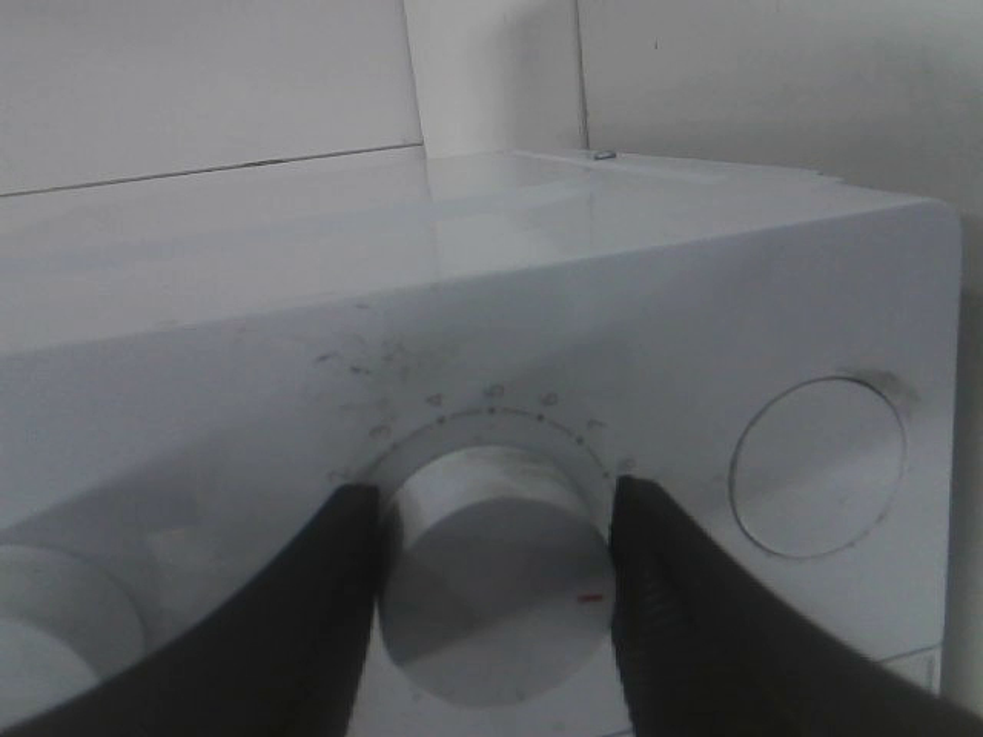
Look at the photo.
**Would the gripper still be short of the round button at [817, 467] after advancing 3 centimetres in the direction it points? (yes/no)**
No.

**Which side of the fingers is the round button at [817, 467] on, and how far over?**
Right by 5.9 centimetres.

